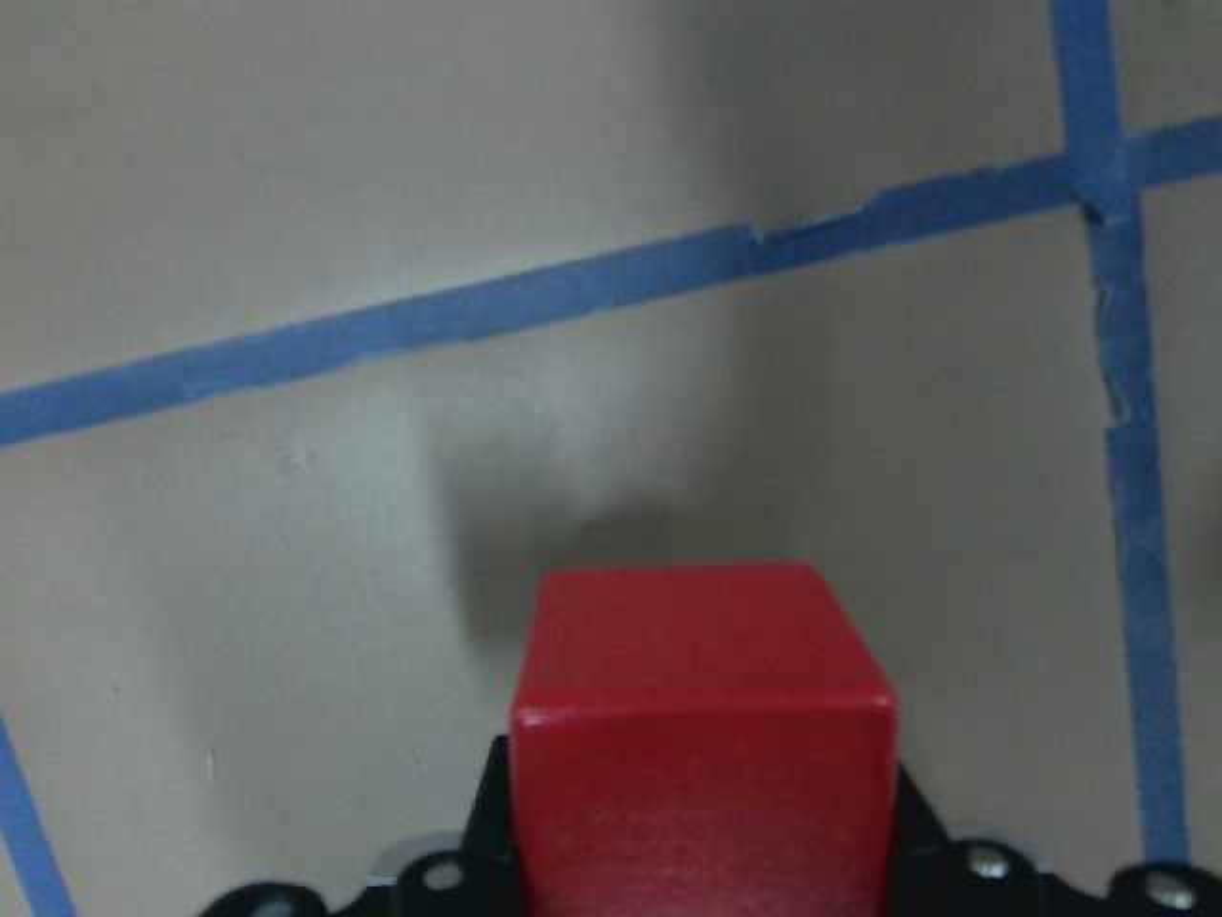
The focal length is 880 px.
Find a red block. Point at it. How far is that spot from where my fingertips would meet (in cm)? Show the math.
Where the fingertips would meet: at (684, 778), depth ≈ 16.0 cm
Red block: at (707, 717), depth ≈ 11.2 cm
Ahead = object depth − fingertip depth = 11.2 − 16.0 = -4.8 cm
Right of the fingertips ≈ -0.1 cm
Down from the fingertips ≈ -2.5 cm
Straight-line distance = √(ahead² + right² + down²) = √((-4.8)² + (-0.1)² + (-2.5)²) = 5.4 cm
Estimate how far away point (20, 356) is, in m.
0.19
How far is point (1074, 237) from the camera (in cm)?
18.0
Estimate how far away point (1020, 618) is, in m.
0.20
